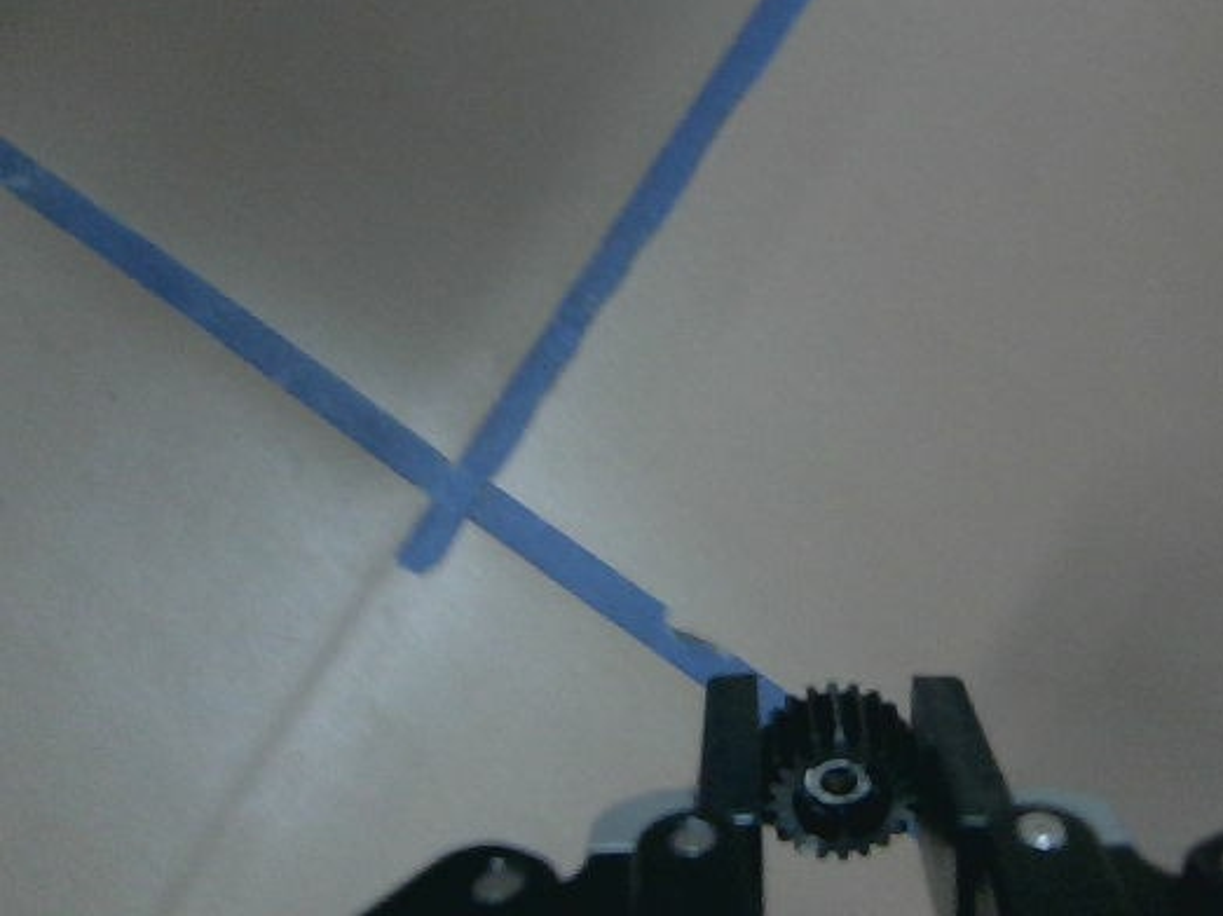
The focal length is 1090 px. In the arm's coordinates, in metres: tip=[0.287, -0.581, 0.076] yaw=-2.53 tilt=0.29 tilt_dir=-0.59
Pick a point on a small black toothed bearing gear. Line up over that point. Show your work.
Small black toothed bearing gear: at (839, 750)
Spot straight below the gripper: (834, 746)
Offset right in the image ≈ 0.002 m
Offset up in the image ≈ 0.002 m
Image right, in the arm's axes = (cos(yaw), sin(yaw)) = (cos(-2.53), sin(-2.53)) = (-0.819, -0.574)
Image up, in the arm's axes = (-sin(yaw), cos(yaw)) = (0.574, -0.819)
Move = offset right × image right + offset up × image up = 0.002 × (-0.819, -0.574) + 0.002 × (0.574, -0.819) = (0.000, -0.003) m
New position = tip + move = (0.287, -0.581) + (0.000, -0.003) = (0.287, -0.584) m
Length of the move = √(0.000² + (-0.003)²) = 0.003 m
Lined up before moving (within 0.02 m)? 0.003 < 0.02, so yes
